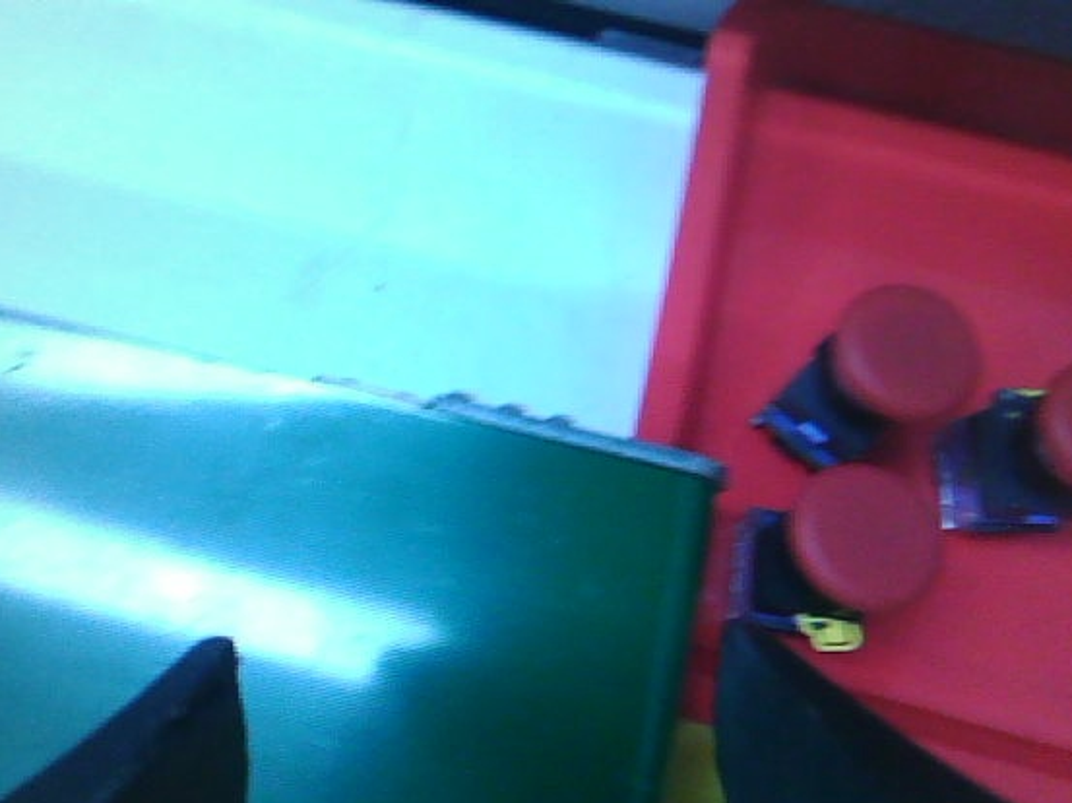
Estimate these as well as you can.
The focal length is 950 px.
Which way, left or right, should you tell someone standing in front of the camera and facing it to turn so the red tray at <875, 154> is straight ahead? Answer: left
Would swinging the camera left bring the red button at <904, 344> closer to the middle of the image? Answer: no
